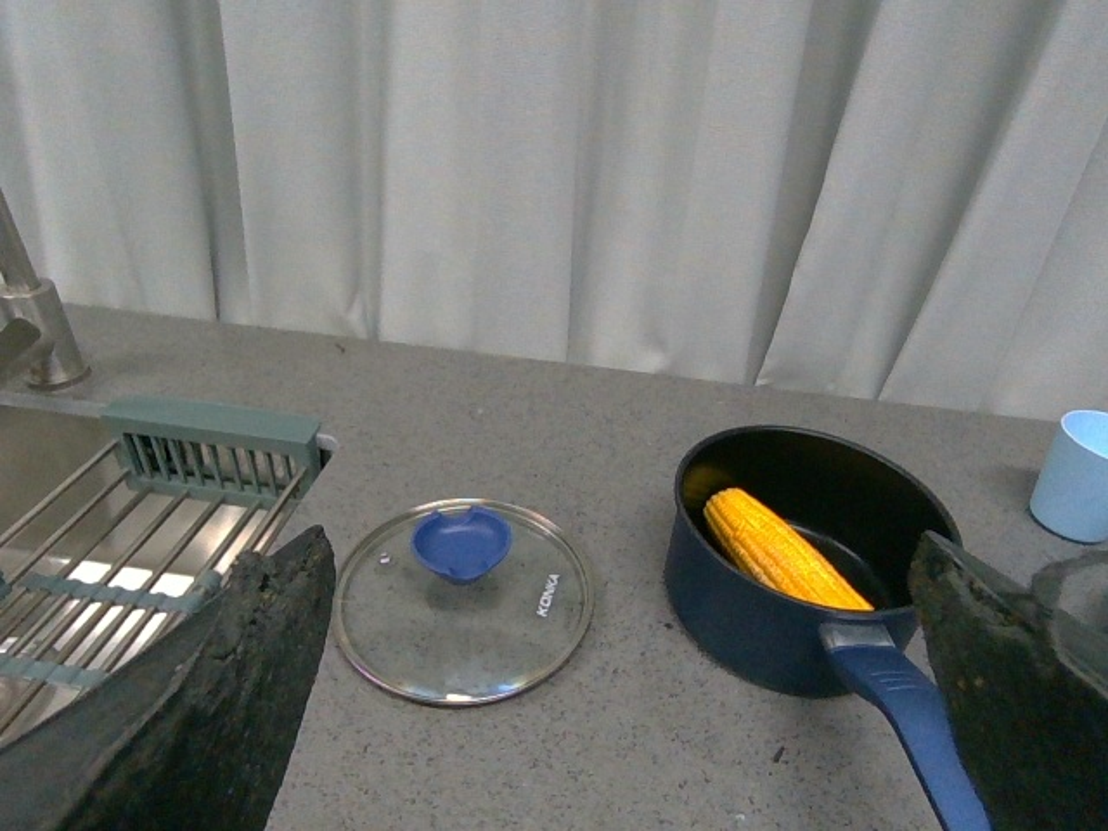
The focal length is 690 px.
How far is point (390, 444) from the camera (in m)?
0.599
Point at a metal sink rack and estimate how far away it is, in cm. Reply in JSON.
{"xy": [82, 610], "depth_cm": 51.0}
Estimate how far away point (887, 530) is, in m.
0.465
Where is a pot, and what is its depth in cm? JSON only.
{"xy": [856, 502], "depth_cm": 48.2}
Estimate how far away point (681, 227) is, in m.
0.636
